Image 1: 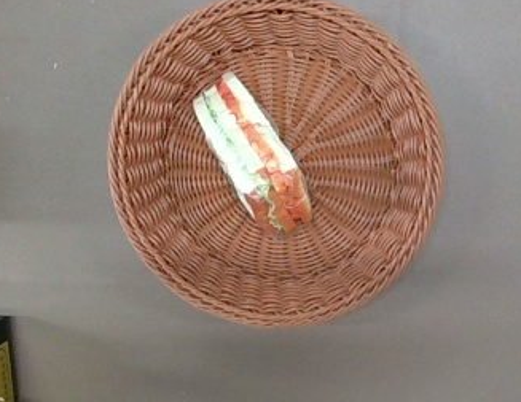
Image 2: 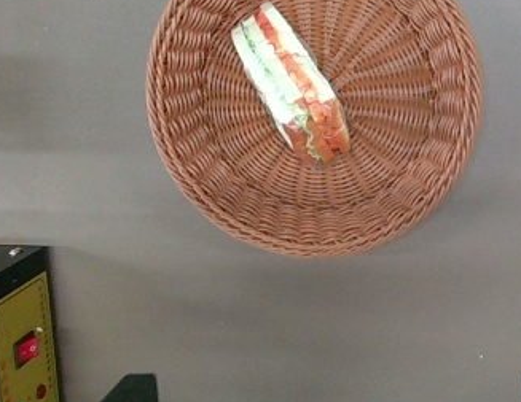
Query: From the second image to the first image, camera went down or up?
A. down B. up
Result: B.
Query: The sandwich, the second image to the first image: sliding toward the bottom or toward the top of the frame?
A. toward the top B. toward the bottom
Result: B.
